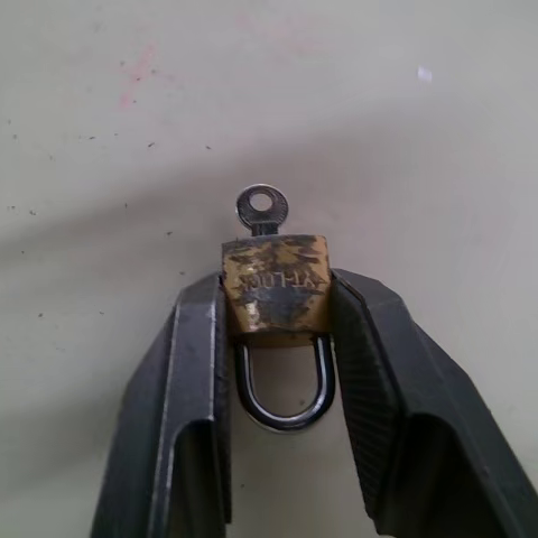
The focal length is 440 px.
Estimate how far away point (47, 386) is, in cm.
10.0
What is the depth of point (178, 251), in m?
0.115
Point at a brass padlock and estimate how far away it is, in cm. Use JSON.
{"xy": [276, 275], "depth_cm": 9.2}
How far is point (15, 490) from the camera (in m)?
0.092
